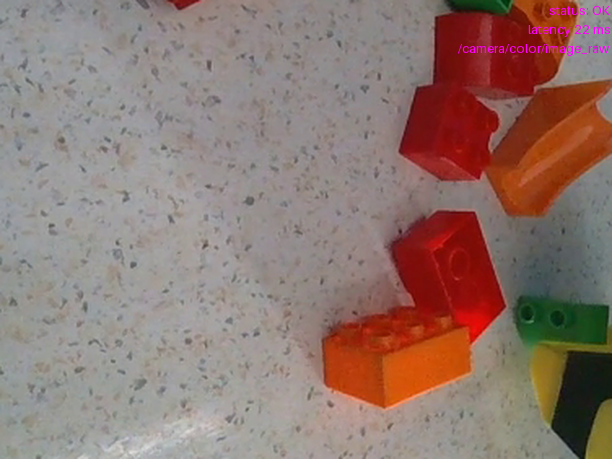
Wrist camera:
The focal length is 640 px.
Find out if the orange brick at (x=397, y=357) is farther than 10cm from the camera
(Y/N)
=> Y
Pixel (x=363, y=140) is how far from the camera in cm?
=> about 25.3cm
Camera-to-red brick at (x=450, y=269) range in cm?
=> about 25.5cm
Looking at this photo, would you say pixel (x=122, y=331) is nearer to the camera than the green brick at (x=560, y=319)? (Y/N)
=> Y
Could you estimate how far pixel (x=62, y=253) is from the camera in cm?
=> about 18.0cm
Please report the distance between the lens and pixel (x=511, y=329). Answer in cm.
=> about 32.2cm
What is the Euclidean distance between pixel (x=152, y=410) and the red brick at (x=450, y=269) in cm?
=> about 12.5cm
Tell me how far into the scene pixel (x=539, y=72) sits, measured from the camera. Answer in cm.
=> about 29.0cm
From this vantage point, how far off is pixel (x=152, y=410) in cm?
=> about 20.1cm
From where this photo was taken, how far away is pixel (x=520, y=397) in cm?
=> about 32.9cm
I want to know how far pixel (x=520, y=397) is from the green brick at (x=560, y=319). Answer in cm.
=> about 4.4cm
